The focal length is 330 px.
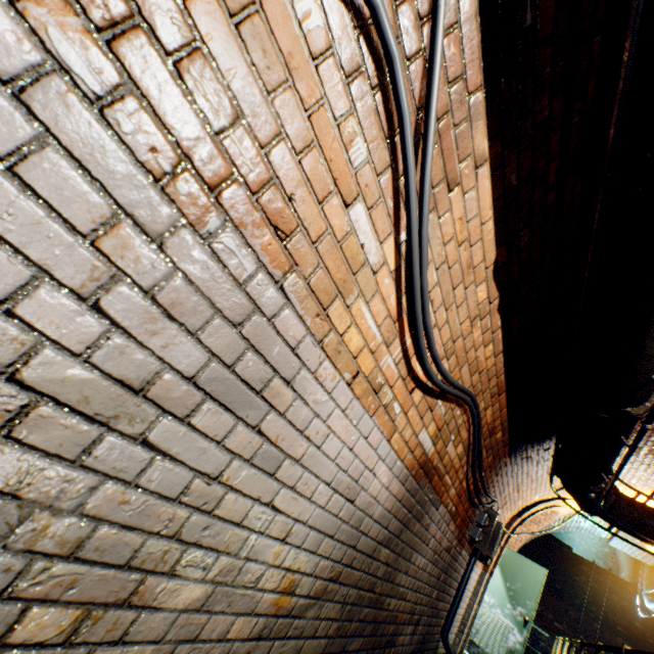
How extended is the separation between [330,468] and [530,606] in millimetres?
7956

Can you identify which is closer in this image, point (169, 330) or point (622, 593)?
point (169, 330)

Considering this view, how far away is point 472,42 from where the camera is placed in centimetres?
121

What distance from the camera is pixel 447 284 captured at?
5.80 ft

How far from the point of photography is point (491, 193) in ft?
5.41

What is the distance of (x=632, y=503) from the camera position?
13.7 feet

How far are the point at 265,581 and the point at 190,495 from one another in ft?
2.17

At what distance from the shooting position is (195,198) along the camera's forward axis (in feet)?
2.52

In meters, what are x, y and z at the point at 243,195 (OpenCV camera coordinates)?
(-0.22, -0.34, 0.85)

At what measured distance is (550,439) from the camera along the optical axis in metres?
4.37

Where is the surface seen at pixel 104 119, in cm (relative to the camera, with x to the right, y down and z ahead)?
(-42, -39, 61)

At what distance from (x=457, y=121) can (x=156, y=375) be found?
1.45 meters

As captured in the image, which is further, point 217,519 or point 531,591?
point 531,591

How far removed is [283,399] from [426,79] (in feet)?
4.09

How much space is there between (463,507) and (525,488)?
2.78 m

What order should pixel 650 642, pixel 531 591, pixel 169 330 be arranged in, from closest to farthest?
pixel 169 330
pixel 531 591
pixel 650 642

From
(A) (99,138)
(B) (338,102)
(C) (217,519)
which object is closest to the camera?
(A) (99,138)

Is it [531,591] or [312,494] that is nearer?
[312,494]

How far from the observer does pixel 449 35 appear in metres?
1.15

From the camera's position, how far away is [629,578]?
59.6 ft

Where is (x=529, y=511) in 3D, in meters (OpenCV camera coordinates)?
(3.86, 3.51, 6.22)

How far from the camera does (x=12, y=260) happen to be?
0.57m

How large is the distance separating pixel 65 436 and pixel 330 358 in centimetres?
82
